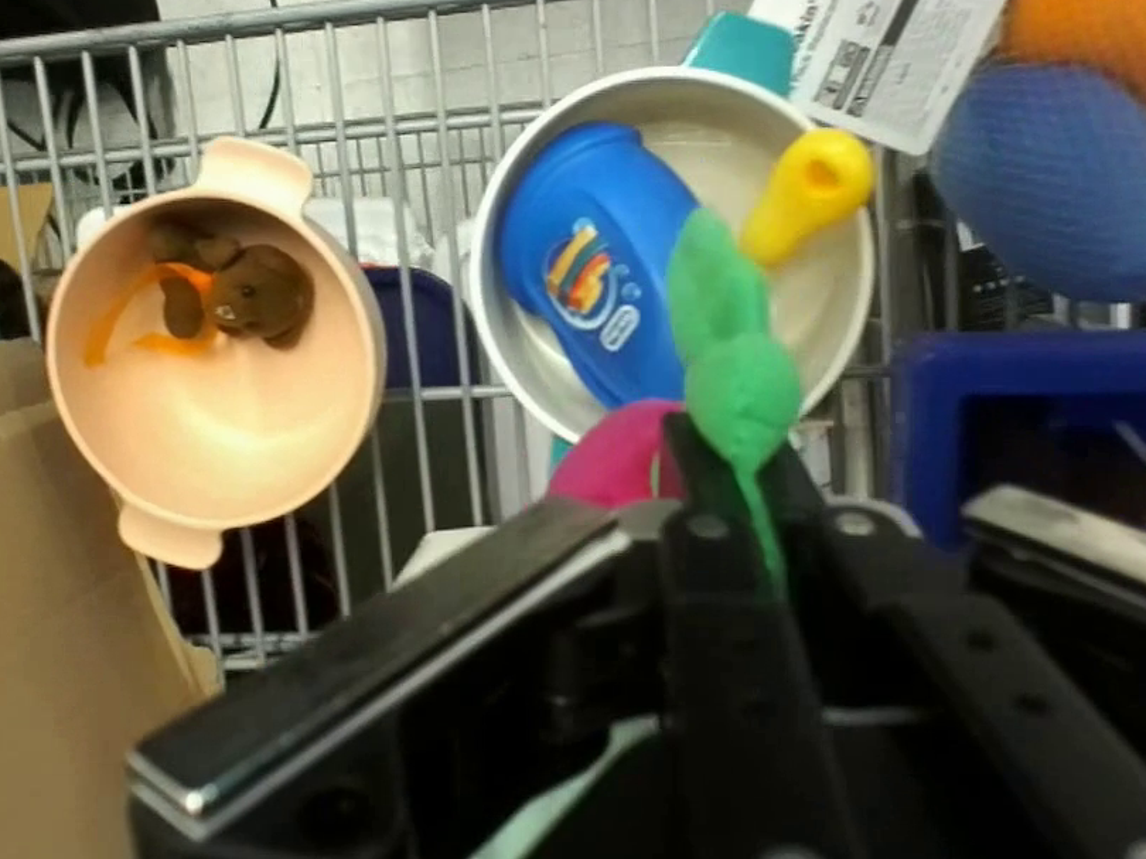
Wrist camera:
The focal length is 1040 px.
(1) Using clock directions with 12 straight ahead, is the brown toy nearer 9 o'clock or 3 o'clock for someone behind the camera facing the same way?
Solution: 9 o'clock
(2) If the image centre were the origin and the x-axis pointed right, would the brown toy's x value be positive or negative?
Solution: Negative
